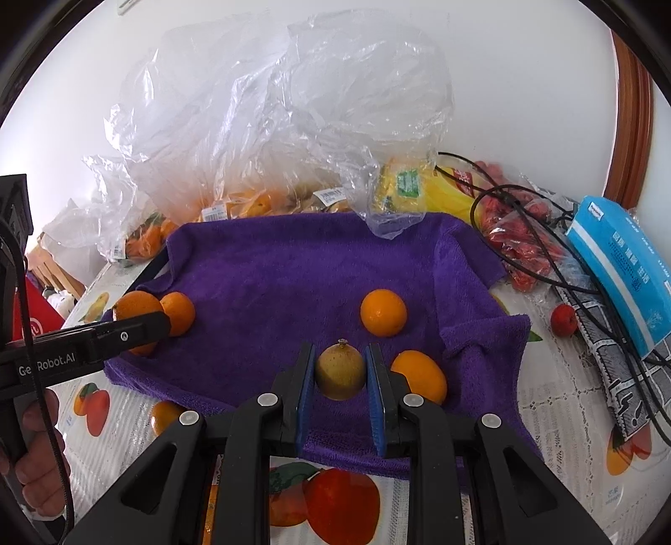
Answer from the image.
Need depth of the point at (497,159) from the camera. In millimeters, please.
298 mm
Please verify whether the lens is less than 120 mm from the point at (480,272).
no
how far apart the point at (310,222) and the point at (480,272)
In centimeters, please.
17.2 cm
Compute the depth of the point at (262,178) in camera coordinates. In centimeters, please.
26.4 cm
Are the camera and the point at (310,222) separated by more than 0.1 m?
yes
